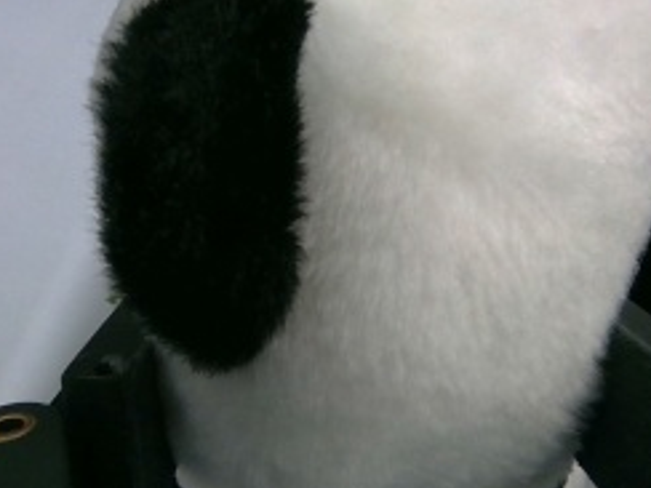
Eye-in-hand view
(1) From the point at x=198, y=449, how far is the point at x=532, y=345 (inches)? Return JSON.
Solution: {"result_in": 1.8}
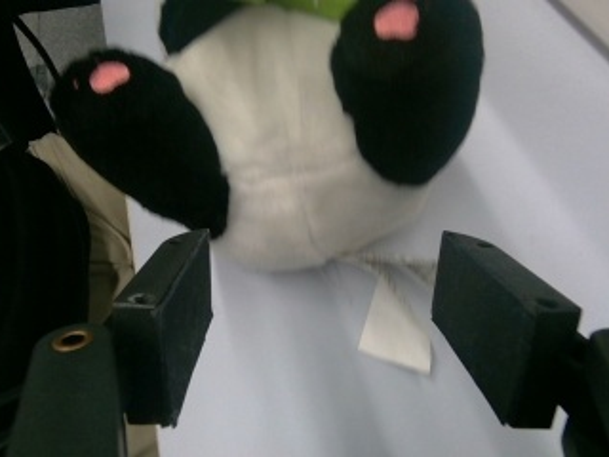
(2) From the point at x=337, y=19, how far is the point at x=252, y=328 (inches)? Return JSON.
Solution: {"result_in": 5.9}
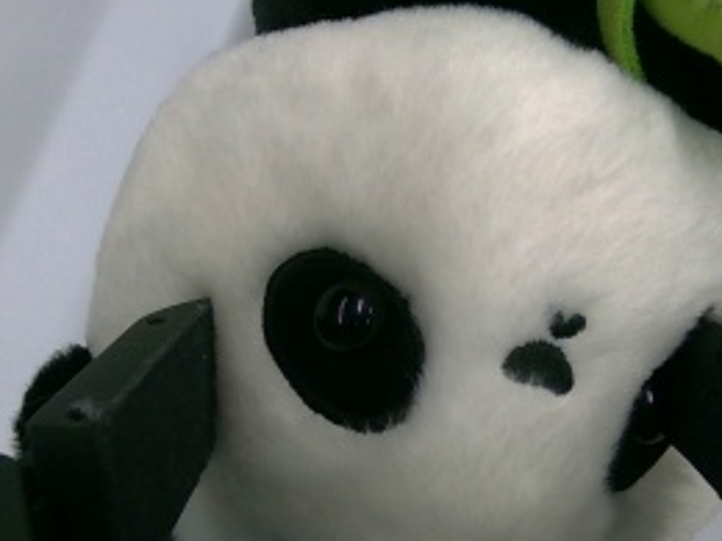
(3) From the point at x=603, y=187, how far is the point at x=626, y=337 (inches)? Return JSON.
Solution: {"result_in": 0.8}
